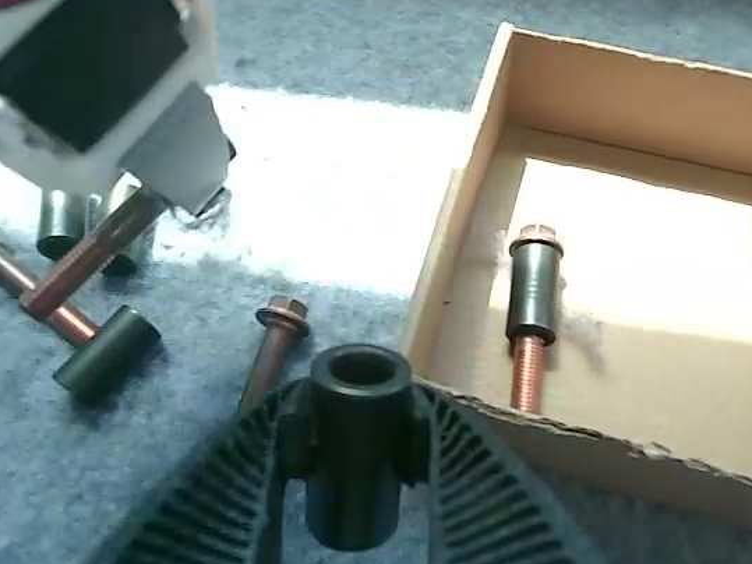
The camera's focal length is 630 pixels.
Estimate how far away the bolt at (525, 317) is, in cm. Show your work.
True size ≈ 1.6 cm
Opposite edges: (508, 317), (556, 319)
Apparent size = √((556 - 508)² + (319 - 317)²) = 48 px
Distance = focal length × true size / apparent size = 630 × 1.6 / 48 = 21.0 cm
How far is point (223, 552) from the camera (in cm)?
8.1
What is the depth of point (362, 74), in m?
0.307
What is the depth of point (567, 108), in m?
0.271
